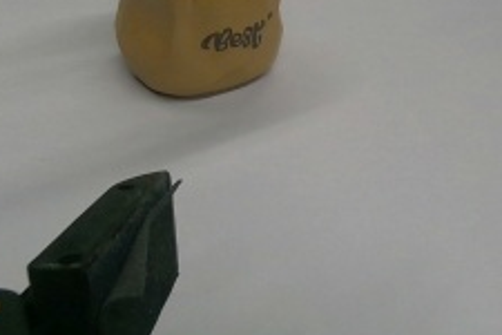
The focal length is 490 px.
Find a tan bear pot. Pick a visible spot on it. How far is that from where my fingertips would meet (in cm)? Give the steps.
Where the fingertips would meet: pixel (338, 213), depth ≈ 11.4 cm
Tan bear pot: pixel (199, 27), depth ≈ 21.7 cm
Forward = object depth - fingertip depth = 21.7 - 11.4 = 10.3 cm
Right of the fingertips ≈ -5.3 cm
Down from the fingertips ≈ -7.6 cm
Straight-line distance = √(forward² + right² + down²) = √(10.3² + (-5.3)² + (-7.6)²) = 13.9 cm
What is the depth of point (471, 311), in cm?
18.3
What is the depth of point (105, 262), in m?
0.07
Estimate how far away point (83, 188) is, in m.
0.19
